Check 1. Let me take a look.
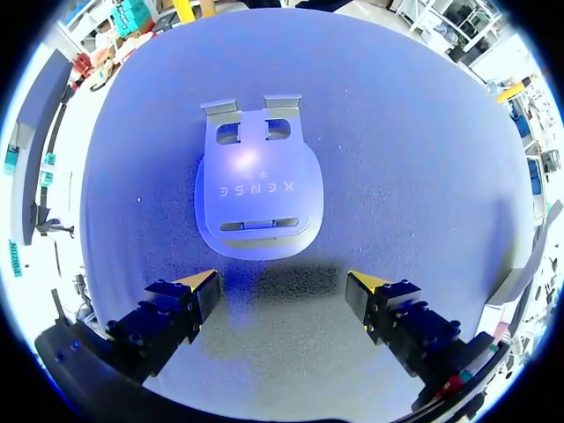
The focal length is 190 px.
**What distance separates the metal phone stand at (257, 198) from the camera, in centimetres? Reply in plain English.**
The camera's distance to the metal phone stand at (257, 198) comes out to 9.8 cm.

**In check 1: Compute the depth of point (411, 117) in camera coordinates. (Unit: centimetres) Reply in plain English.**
The photo places point (411, 117) at a depth of 12.9 cm.

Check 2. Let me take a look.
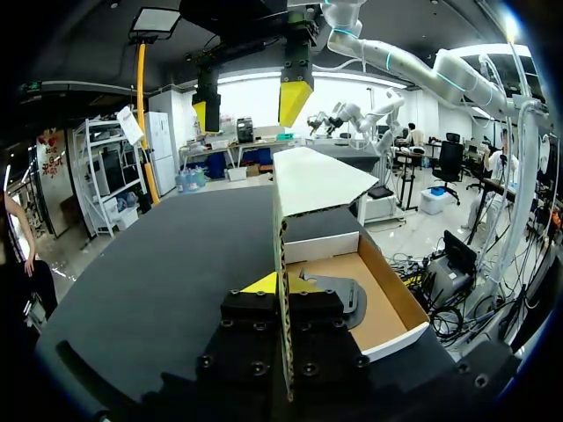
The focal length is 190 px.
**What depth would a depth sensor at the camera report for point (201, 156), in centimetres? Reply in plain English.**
Point (201, 156) lies at roughly 429.4 cm from the camera.

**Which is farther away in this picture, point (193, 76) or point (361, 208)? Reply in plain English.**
Measured from the camera, the farther of point (193, 76) and point (361, 208) is point (193, 76).

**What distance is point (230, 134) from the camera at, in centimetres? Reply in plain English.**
In this image, the depth of point (230, 134) is roughly 447.7 cm.

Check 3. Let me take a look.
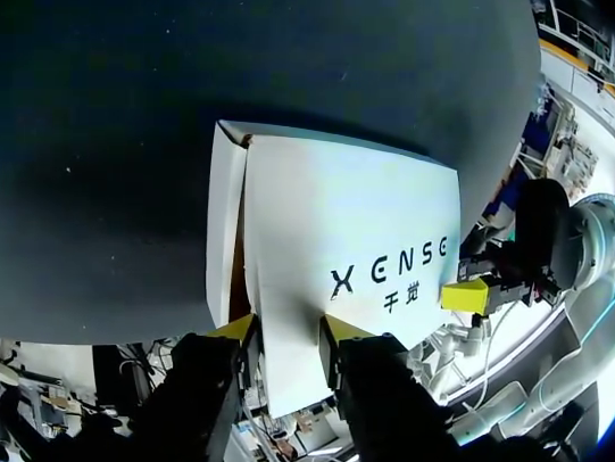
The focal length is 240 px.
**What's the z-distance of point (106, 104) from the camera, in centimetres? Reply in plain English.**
In camera coordinates, point (106, 104) has a depth of 6.6 cm.

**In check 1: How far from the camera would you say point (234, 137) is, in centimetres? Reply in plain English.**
Measured from the camera, point (234, 137) is 10.6 cm away.

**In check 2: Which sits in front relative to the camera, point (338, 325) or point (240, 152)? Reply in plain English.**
The nearer to the camera, of point (338, 325) and point (240, 152), is point (338, 325).

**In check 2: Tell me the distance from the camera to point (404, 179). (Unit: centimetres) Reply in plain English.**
Point (404, 179) appears at a camera distance of 179.5 cm.

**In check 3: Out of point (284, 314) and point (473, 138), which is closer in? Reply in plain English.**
Of point (473, 138) and point (284, 314), the one nearer the lens is point (284, 314).

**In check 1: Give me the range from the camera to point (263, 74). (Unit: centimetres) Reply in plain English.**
The distance between the lens and point (263, 74) is 12.4 cm.

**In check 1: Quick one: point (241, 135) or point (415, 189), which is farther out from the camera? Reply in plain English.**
Of point (415, 189) and point (241, 135), the one farther from the camera is point (415, 189).

